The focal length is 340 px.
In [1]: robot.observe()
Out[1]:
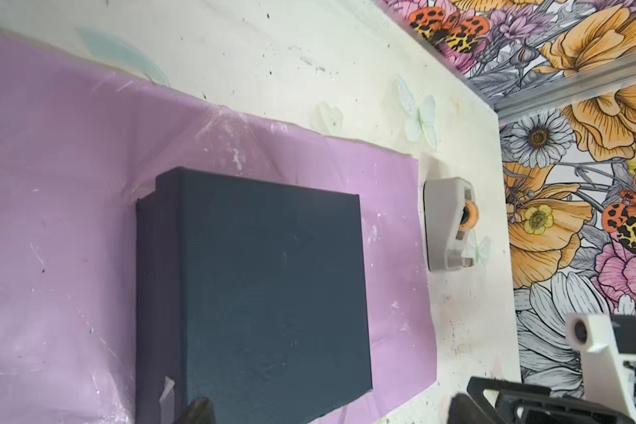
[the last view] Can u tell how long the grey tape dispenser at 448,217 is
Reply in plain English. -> Probably 11 centimeters.
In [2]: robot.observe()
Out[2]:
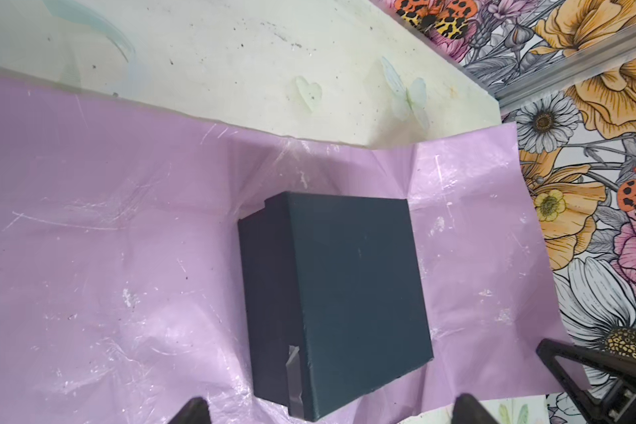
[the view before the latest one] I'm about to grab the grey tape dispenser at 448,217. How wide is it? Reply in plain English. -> Just about 6 centimeters.
